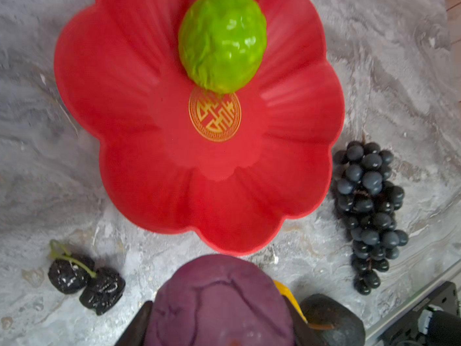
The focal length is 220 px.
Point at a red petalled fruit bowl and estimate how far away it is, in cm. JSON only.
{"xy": [217, 165], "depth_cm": 23.1}
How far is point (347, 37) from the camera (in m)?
0.316
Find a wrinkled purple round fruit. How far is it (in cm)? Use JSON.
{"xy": [219, 329], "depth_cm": 6.1}
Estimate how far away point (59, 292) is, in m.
0.178
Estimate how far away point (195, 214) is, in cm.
18.2
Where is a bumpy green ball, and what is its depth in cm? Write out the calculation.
Position in the image: (223, 25)
Endpoints: (181, 24), (263, 53)
Apparent size = sqrt((263 - 181)^2 + (53 - 24)^2) = 87 px
Real size ≈ 7.3 cm
Depth = focal length * real size / apparent size = 220 * 7.3 / 87 = 18.5 cm
